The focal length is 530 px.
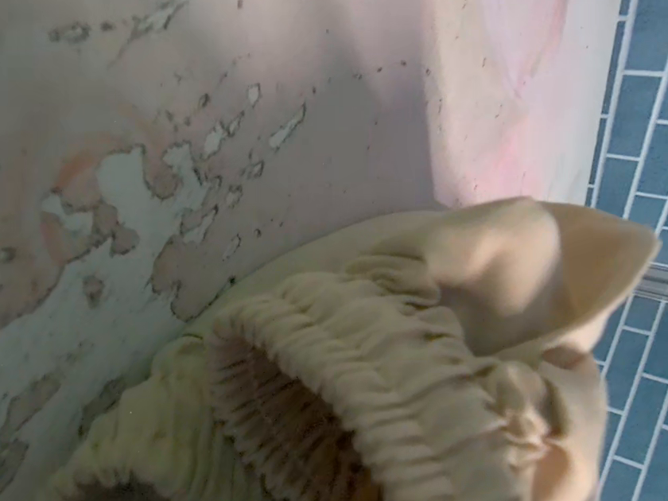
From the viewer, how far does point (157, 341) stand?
0.355 ft

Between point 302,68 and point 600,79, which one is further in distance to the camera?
point 600,79

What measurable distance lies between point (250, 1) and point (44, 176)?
57 mm

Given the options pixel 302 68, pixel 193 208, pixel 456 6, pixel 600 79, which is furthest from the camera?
pixel 600 79

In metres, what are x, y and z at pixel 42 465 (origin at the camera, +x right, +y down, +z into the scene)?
(-0.053, 0.036, 0.086)

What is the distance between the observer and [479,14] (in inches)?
9.44

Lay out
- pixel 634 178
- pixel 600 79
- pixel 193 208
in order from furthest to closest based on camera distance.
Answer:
pixel 634 178 → pixel 600 79 → pixel 193 208

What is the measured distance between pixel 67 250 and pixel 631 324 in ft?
3.285

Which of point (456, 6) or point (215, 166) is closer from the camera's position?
point (215, 166)

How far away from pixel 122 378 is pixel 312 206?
74mm

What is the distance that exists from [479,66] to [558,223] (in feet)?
0.450

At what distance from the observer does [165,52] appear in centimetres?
9.7

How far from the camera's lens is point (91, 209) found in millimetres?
88

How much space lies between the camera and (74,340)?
0.089 m

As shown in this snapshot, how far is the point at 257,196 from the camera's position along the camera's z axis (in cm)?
13.0

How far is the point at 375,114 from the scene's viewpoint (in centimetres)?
17.7

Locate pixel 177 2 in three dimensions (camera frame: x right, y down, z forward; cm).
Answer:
(-2.8, -4.0, 9.8)

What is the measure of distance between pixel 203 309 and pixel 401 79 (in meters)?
0.104

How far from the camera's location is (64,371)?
8.7 centimetres

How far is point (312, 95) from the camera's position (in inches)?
5.61

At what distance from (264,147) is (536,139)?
0.328 metres

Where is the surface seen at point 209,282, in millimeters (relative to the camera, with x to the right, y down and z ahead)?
(-29, 7, 121)

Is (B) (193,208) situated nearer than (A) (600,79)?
Yes
